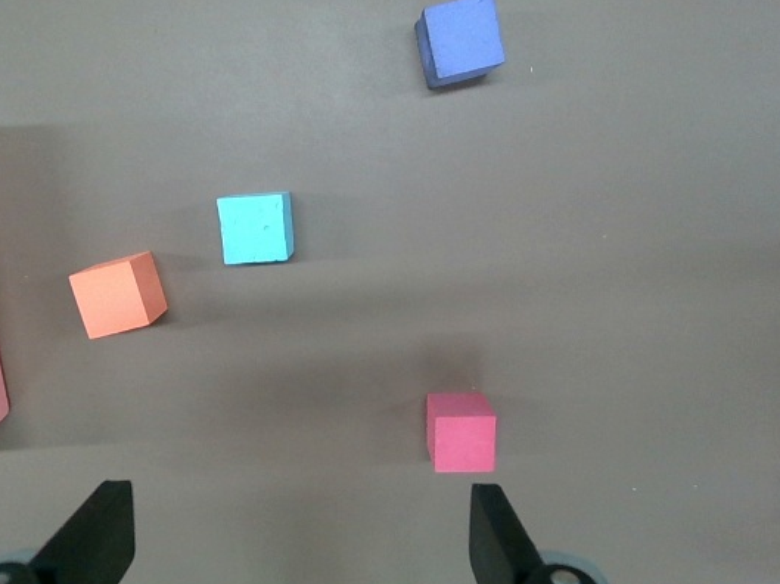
which way to nudge the arm for the block seen at (459, 31), left or right Answer: right
Please tell me the depth of the block seen at (459, 31) as seen from the camera. In mm, please. Number only. Answer: 475
Which one, up or down in the camera frame, makes the tool point straight at the block seen at (459, 31)? Answer: up
